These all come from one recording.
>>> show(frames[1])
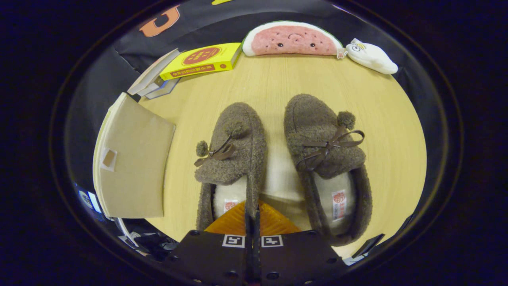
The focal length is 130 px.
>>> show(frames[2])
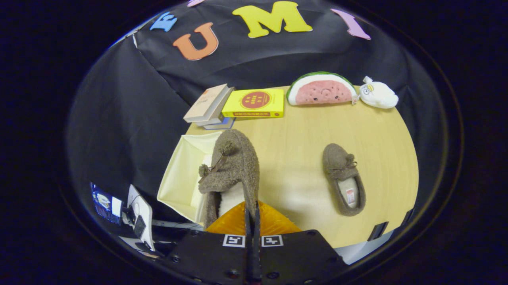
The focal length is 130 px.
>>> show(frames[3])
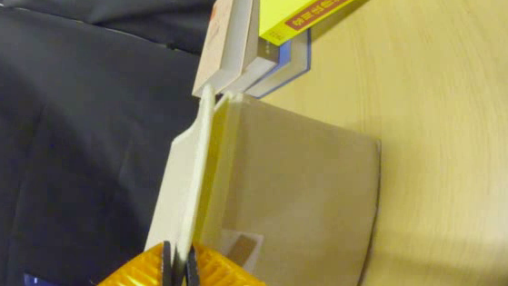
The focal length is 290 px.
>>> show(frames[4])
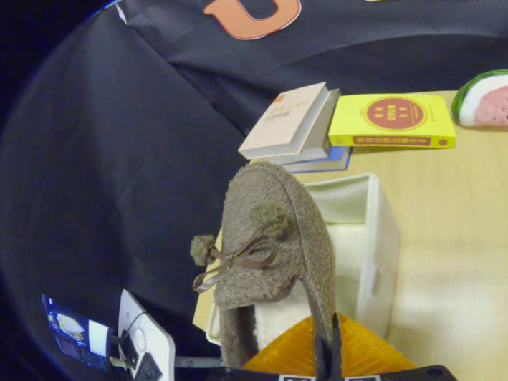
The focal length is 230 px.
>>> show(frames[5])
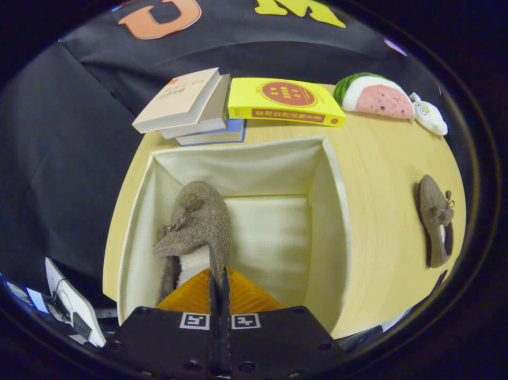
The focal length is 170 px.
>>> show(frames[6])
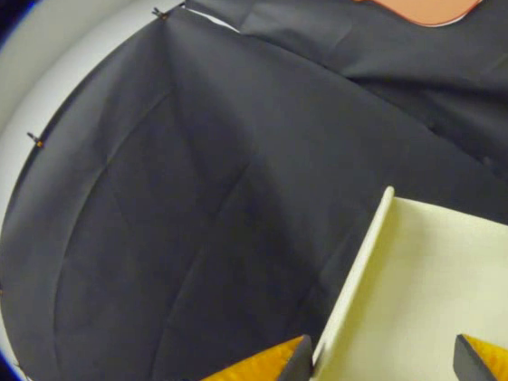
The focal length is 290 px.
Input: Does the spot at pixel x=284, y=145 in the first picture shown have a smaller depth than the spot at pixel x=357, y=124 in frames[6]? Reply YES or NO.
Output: YES
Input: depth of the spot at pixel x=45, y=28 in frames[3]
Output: 856 millimetres
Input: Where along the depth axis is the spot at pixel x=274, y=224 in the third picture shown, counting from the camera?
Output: 192 millimetres
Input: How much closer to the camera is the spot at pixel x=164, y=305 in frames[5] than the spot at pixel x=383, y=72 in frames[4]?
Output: 499 millimetres
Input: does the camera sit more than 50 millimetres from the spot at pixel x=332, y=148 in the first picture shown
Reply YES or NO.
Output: YES
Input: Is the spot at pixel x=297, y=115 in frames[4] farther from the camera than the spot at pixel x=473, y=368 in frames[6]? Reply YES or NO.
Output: YES
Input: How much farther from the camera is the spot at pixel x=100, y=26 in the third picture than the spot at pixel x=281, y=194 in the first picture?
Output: 762 millimetres
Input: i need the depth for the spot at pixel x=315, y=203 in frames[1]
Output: 117 millimetres
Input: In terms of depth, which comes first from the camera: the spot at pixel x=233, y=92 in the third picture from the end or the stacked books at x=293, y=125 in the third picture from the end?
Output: The stacked books at x=293, y=125 in the third picture from the end
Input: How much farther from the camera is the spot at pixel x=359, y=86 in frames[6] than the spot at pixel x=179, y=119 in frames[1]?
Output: 550 millimetres
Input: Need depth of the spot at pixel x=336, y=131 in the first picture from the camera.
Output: 118 millimetres
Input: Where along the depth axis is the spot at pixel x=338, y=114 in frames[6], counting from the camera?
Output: 818 millimetres
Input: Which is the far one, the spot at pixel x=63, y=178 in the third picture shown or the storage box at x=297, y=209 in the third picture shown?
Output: The spot at pixel x=63, y=178 in the third picture shown
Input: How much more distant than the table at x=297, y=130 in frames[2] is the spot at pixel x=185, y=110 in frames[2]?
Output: 494 millimetres
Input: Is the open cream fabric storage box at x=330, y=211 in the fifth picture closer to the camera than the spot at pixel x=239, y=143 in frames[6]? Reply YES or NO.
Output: YES
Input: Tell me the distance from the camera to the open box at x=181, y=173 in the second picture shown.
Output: 381 millimetres
